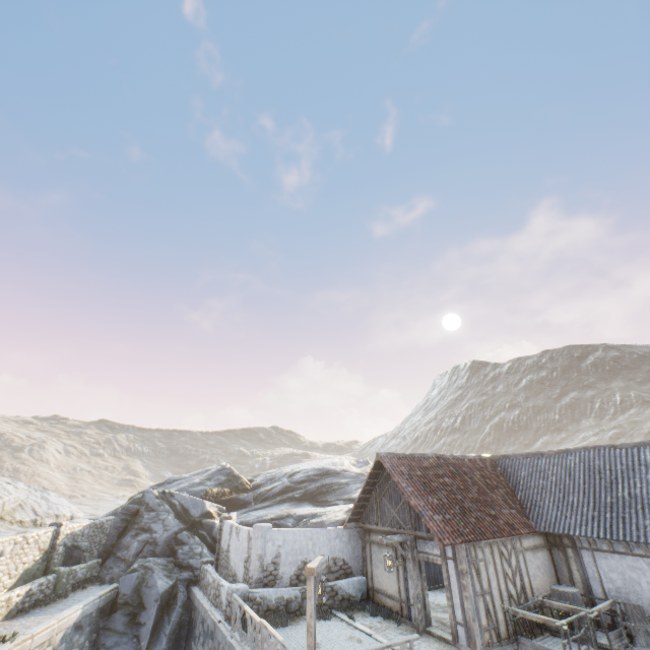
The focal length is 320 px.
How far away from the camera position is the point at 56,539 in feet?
56.7

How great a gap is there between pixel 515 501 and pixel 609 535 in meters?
3.72

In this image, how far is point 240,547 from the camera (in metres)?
15.8

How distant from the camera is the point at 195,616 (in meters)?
15.9

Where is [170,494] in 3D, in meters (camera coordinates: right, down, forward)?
(-10.89, 11.89, 22.84)

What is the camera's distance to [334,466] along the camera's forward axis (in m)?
32.2

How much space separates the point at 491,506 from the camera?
533 inches

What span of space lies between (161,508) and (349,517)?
1377 centimetres

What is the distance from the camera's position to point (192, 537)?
20.1m

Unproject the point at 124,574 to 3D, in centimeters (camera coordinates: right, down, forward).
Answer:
(-1104, 1373, 1789)

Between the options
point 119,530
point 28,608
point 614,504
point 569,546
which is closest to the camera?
point 614,504

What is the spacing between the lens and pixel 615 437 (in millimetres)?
63688

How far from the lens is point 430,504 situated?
12359 millimetres

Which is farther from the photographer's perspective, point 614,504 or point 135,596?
point 135,596

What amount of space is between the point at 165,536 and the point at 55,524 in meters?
5.65

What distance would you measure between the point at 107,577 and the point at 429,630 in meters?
18.2

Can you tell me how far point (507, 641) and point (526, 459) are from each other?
778 centimetres

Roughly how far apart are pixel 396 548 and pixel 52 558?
58.3 feet

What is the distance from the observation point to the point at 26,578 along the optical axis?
15617 mm

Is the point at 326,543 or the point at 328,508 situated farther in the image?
the point at 328,508

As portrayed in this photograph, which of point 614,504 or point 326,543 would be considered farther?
point 326,543

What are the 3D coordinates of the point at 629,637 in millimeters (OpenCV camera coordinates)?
(9981, 10247, 10664)

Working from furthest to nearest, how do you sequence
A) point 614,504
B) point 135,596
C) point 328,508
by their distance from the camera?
1. point 328,508
2. point 135,596
3. point 614,504
